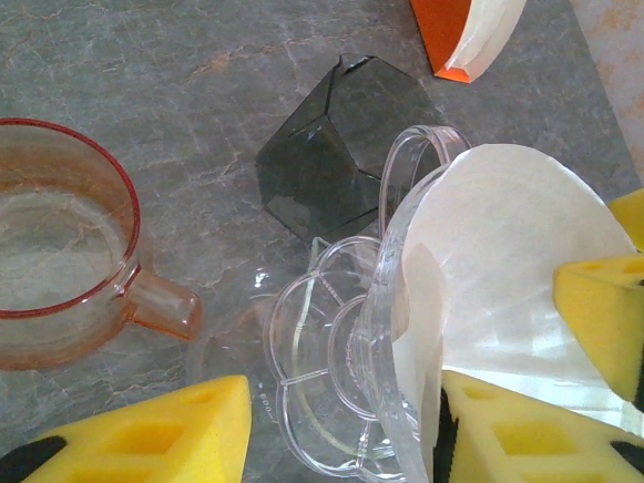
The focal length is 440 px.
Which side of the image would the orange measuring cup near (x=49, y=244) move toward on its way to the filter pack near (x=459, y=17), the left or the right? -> Right
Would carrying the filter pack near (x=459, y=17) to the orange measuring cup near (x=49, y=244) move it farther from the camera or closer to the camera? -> Closer
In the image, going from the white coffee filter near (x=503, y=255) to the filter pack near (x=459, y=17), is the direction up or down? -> Up
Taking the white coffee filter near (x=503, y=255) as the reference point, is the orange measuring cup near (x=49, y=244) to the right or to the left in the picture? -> Left
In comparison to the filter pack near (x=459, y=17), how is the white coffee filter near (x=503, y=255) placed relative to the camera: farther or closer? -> Closer
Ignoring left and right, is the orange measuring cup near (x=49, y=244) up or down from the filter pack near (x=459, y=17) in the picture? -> Down
